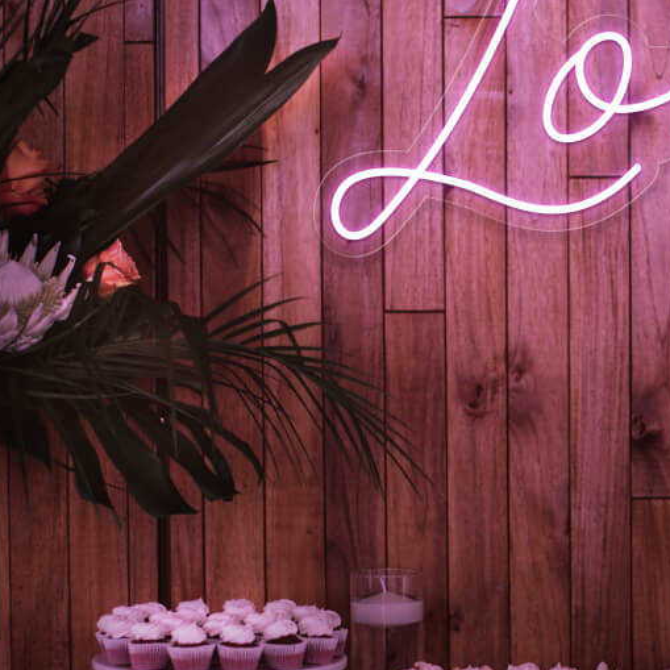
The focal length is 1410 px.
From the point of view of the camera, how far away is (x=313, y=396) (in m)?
2.46

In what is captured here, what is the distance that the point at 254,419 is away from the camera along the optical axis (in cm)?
249

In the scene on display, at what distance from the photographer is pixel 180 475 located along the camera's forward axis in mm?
2530

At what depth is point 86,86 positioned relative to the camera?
2.57 metres

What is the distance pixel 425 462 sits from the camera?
249cm

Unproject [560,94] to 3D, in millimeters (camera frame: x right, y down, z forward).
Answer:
(395, -422, 2489)

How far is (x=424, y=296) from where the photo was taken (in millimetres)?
2502

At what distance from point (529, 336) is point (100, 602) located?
0.90m

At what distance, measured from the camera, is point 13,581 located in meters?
2.54

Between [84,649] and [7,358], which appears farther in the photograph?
[84,649]

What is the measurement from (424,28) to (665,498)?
93 cm

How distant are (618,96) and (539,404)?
550 millimetres

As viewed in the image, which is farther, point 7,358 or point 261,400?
point 261,400

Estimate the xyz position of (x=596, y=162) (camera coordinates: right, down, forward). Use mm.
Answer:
(459, -302, 2482)

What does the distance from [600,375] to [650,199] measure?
32 centimetres

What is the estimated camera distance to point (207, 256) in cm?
254

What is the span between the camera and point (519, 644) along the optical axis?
2.47 metres

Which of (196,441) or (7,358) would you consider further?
(196,441)

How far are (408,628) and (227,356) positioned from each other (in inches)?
22.7

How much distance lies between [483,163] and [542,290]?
0.81 feet

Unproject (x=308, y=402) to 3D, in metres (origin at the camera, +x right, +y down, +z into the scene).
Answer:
(-0.05, 0.12, 2.52)
